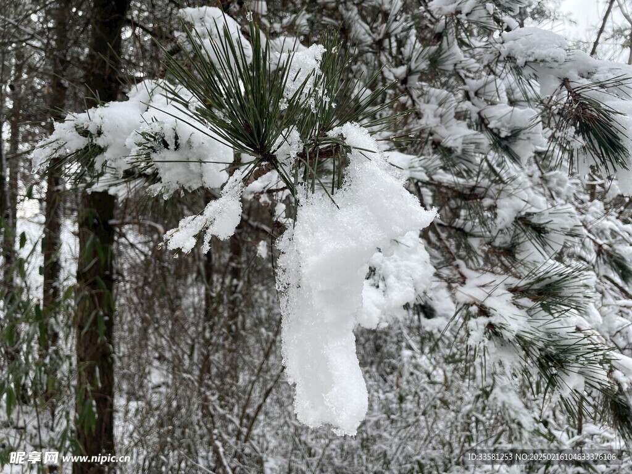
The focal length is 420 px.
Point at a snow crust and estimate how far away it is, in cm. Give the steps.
Pixel: (338, 280)
Opposite edges: (308, 424), (366, 131)
Span in pixels = sqrt((366 - 308)^2 + (424 - 131)^2) = 299 px
Actual span: about 21.0 cm
Distance from the camera = focal length * actual span / span in pixels = 420 * 21.0 / 299 = 29.5 cm
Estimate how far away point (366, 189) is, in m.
0.312
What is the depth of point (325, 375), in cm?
28.5
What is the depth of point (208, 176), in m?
0.400
